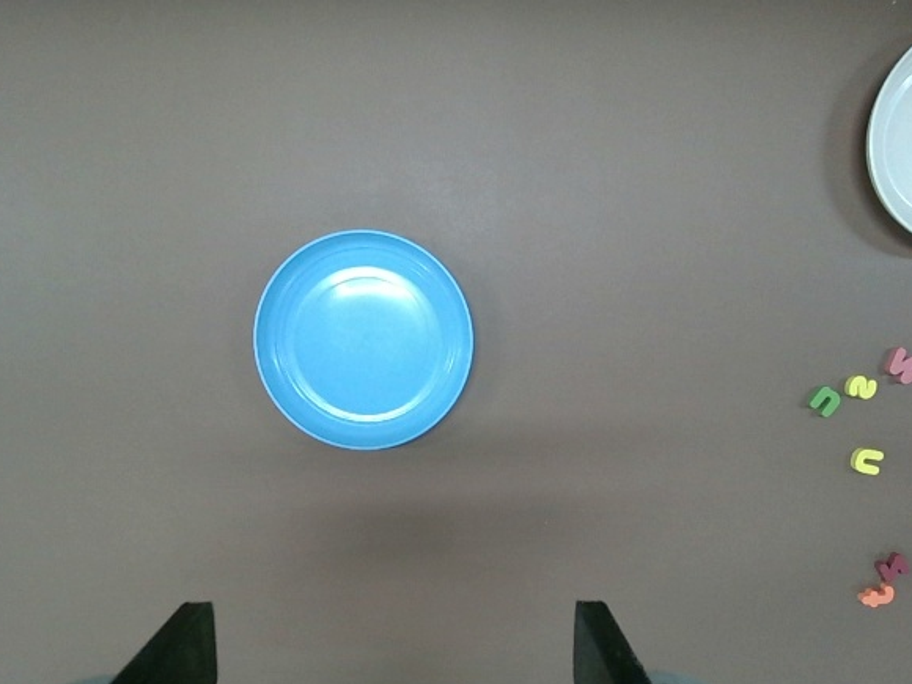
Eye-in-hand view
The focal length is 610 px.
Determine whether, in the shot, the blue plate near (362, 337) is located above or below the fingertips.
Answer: In the shot, the blue plate near (362, 337) is above the fingertips.
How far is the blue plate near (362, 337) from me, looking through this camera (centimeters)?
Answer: Its depth is about 56.1 cm.
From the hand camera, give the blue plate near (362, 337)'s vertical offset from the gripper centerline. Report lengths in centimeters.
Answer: A correction of 7.0 cm up.
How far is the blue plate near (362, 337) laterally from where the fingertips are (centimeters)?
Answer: Just about 5.8 cm to the left.
